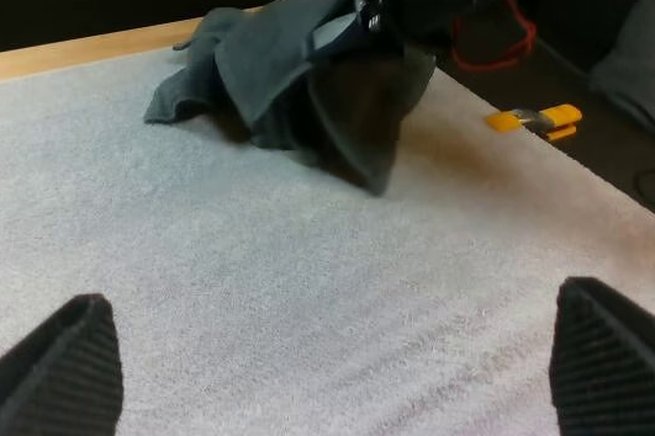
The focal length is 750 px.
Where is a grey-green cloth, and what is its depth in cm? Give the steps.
Position in the image: (337, 110)
Opposite edges: (193, 36), (413, 105)
Size in the image = √((413 - 193)² + (105 - 36)²) = 231 px
Actual size ≈ 22.9 cm
Depth = focal length × actual size / size in the image = 750 × 22.9 / 231 = 74.4 cm
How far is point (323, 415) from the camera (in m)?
0.489
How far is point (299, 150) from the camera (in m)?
0.725
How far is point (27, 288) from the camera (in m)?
0.541
